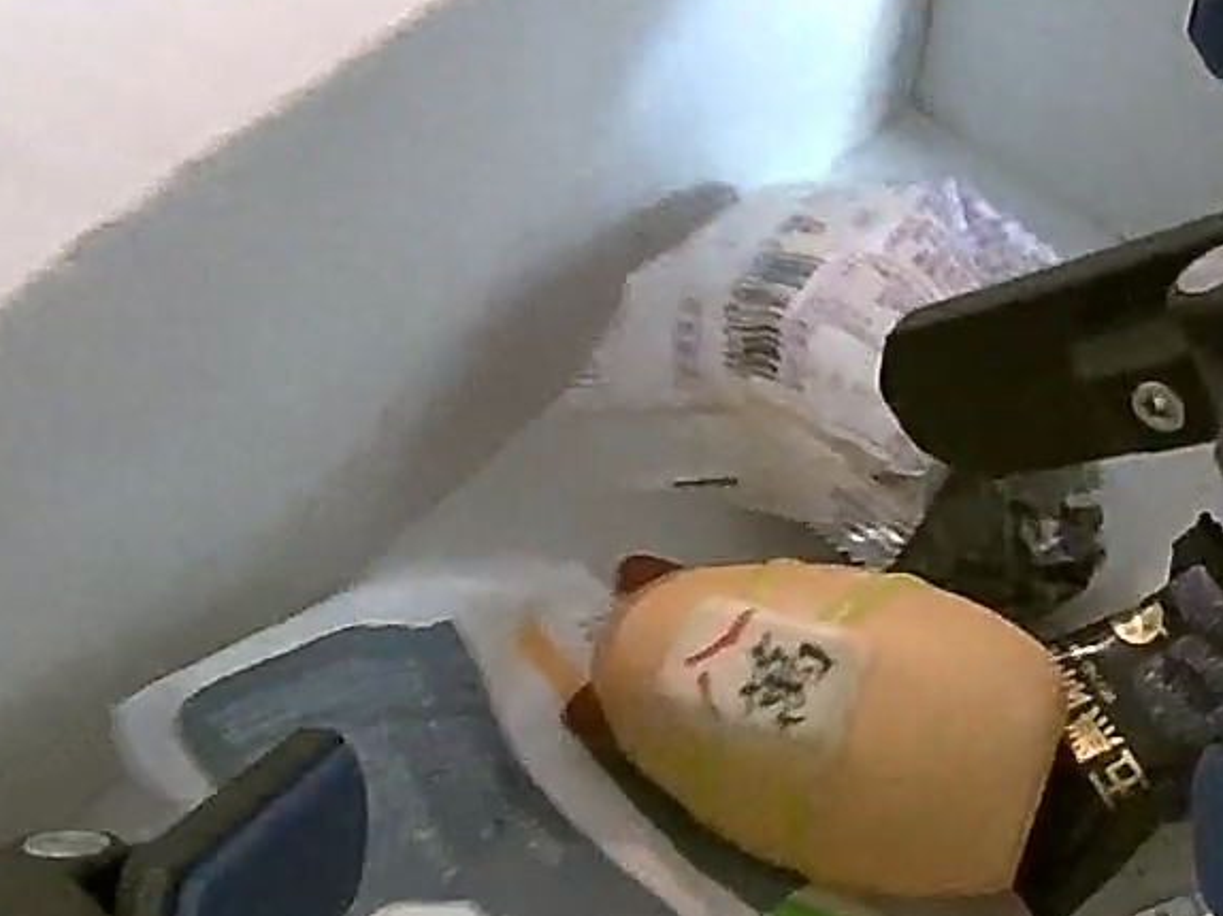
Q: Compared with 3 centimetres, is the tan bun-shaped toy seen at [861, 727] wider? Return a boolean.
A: true
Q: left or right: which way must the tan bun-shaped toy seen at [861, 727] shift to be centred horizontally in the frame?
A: left
